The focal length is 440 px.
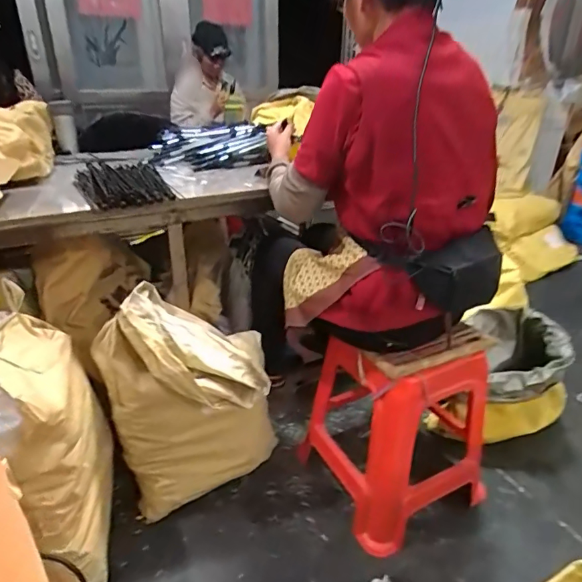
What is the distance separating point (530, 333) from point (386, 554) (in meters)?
0.81

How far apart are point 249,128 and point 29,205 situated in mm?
745

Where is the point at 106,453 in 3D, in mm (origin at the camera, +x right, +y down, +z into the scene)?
(-457, 404, 1088)

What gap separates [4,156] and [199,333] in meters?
0.69

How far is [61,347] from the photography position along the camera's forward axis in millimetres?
947

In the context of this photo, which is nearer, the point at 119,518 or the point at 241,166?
the point at 119,518

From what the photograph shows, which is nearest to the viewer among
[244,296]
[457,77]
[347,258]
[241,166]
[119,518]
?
[457,77]

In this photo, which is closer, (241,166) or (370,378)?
(370,378)

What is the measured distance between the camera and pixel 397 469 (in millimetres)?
1042

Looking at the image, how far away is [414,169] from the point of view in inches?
29.31

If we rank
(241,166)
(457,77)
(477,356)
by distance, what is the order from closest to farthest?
(457,77), (477,356), (241,166)

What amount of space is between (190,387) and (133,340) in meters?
0.16

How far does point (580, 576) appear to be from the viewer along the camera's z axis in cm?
57.7

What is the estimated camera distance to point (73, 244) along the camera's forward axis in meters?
1.12

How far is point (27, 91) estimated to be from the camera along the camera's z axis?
76.25 inches

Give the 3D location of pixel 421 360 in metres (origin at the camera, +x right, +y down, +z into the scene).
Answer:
(0.290, 0.155, 0.972)

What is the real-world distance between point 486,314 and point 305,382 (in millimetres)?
656

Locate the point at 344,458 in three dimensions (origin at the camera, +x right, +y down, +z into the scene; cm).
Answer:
(13.9, 43.9, 115.0)

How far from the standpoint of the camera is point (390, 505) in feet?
3.51

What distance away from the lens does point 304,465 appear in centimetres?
131.1

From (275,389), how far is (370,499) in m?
0.48

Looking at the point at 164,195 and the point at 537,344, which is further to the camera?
the point at 537,344

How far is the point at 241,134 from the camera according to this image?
5.009 ft
